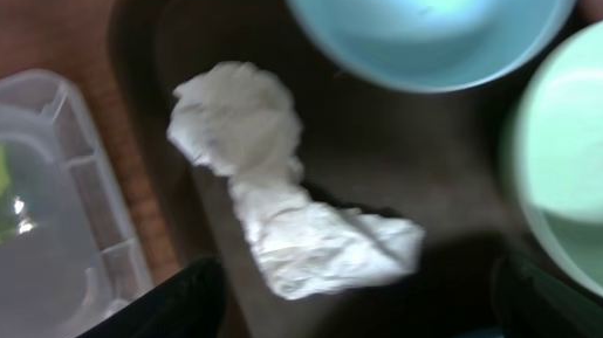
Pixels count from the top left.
Question: Approach-axis distance from fingertips to the tub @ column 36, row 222, please. Tell me briefly.
Answer: The tub: 0.074 metres.

Question: gripper to the brown tray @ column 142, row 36: go left or go right? Tell me briefly.
Answer: The brown tray? left.

Question: How much farther forward along the tool axis is the brown tray than the fingertips? Tell me briefly.
Answer: Something like 0.124 metres.

Question: What is the forward (approach-axis) distance from the jaw tips to the tissue? Tell me briefly.
Answer: Approx. 0.069 metres.

Question: Is the target, the tissue, left or right of where the fingers are? Tell me briefly.
Answer: I'd say left.

Question: To get my fingers lined up with the tub, which way and how far do I move sideways? Tell me briefly.
Answer: Around 0.152 metres left.

